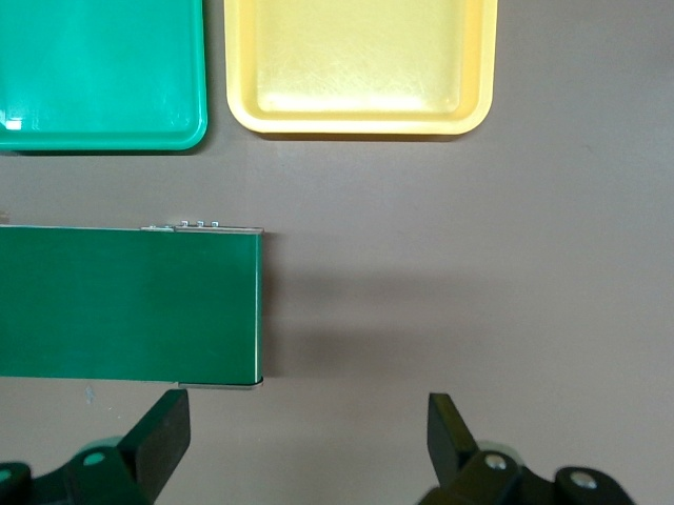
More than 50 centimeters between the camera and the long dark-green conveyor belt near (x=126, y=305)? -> No.
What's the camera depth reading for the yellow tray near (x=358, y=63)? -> Approx. 42.4 centimeters.
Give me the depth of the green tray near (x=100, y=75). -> Approx. 42.6 centimeters.
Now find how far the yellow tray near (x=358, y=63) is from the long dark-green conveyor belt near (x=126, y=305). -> Approx. 33.7 centimeters.
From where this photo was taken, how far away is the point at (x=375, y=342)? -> Approx. 46.7 centimeters.
